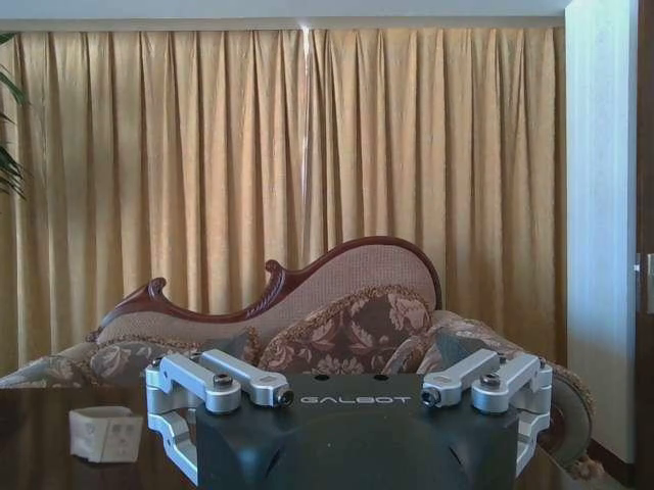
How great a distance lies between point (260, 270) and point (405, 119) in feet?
4.30

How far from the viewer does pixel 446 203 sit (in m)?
2.50

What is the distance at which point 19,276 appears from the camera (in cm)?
242.5

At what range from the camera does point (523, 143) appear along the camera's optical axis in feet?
8.31

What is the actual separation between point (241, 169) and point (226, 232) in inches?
15.59

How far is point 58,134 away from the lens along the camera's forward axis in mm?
2438

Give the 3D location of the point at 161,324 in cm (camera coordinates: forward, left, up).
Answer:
(188.3, 76.0, -36.2)

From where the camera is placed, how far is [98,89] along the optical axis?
2.44 m

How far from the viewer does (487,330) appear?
1514mm

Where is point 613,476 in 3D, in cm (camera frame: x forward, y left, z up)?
(174.3, -127.6, -100.5)

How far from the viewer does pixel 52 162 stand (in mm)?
2440

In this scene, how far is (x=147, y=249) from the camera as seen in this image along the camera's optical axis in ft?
8.21

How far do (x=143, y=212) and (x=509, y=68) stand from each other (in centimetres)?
247.7

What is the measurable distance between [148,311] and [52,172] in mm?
1253

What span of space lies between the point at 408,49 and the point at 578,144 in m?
1.16

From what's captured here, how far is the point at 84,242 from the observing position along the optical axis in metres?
2.48

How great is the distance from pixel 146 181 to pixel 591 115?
2.46m

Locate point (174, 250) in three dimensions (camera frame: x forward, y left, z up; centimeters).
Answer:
(247.2, 92.0, -1.8)
